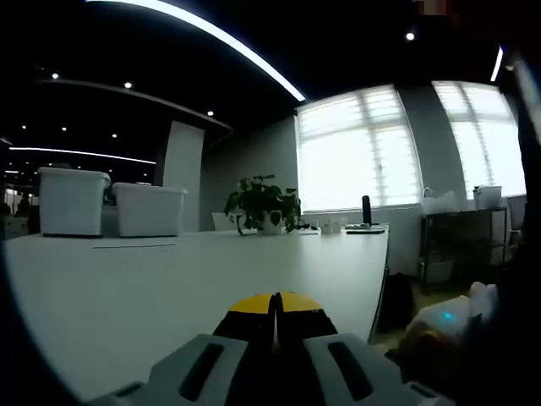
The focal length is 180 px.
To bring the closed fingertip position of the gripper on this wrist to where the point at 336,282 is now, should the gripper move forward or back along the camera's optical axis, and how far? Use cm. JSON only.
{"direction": "forward", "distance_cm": 6.8}

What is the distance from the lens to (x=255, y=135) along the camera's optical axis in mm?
3215

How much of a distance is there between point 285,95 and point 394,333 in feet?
11.814

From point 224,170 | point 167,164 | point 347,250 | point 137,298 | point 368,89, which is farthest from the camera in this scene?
point 224,170

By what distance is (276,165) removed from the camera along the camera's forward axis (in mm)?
2857

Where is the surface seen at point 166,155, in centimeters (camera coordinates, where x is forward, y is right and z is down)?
(248.9, -183.2, -85.7)

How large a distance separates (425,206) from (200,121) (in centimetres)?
388.3

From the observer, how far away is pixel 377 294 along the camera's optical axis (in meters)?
0.137

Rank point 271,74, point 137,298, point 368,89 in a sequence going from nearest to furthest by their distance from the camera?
point 137,298
point 271,74
point 368,89

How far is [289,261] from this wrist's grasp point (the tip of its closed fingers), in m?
0.205

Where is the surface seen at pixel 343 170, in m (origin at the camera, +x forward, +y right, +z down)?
(2.284, 0.921, -0.493)

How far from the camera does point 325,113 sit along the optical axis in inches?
97.30

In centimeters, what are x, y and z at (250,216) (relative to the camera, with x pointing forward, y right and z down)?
(95.6, -13.6, 5.5)

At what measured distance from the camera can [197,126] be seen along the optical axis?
3048mm

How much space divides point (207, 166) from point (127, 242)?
12.694 feet

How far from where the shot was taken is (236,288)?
18.8cm

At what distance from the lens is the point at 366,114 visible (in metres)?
2.106

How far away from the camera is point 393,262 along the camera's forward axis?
1733 millimetres

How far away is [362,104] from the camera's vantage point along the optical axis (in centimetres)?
213.8

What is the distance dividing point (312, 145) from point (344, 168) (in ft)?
2.105

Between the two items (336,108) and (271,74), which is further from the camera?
(336,108)

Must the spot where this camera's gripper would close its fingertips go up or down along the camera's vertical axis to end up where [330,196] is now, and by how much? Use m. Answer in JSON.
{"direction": "up", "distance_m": 0.187}

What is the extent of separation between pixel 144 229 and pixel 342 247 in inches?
32.06

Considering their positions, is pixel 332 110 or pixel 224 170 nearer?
pixel 332 110

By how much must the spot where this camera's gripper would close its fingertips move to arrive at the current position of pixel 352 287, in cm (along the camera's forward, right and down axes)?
(4.4, 8.6, 3.7)

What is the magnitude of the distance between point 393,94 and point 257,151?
100.92 inches

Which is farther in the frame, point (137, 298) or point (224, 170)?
point (224, 170)
